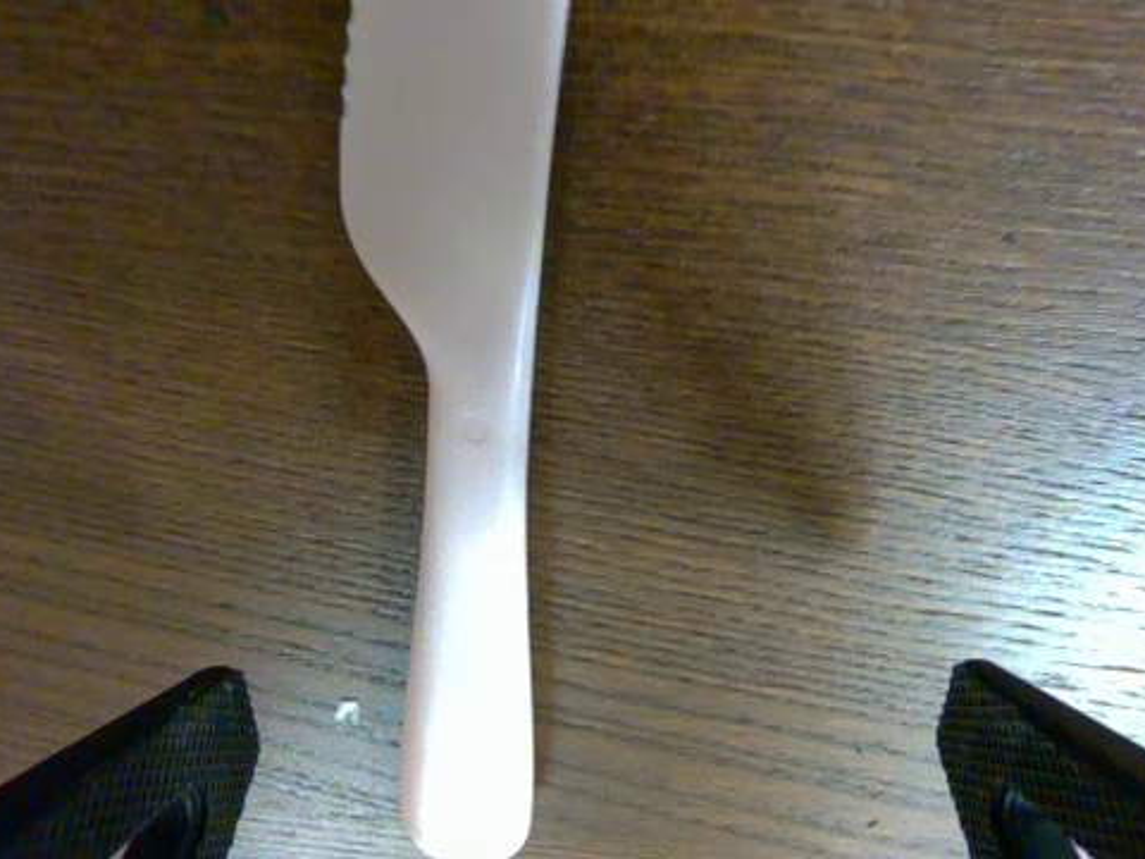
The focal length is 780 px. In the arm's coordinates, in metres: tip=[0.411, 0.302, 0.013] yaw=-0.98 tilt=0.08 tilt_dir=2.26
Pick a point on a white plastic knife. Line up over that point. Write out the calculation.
White plastic knife: at (449, 96)
Going straight down, the gripper lands at: (608, 604)
Gap right in the image ≈ -0.016 m
Gap up in the image ≈ 0.069 m
Image right, in the arm's axes = (cos(yaw), sin(yaw)) = (cos(-0.98), sin(-0.98)) = (0.557, -0.830)
Image up, in the arm's axes = (-sin(yaw), cos(yaw)) = (0.830, 0.557)
Move = gap right * image right + gap up * image up = -0.016 * (0.557, -0.830) + 0.069 * (0.830, 0.557) = (0.048, 0.052) m
New position = tip + move = (0.411, 0.302) + (0.048, 0.052) = (0.459, 0.354) m
Length of the move = sqrt(0.048^2 + 0.052^2) = 0.071 m
Lined up to begin with (within 0.02 m)? 0.071 >= 0.02, so no
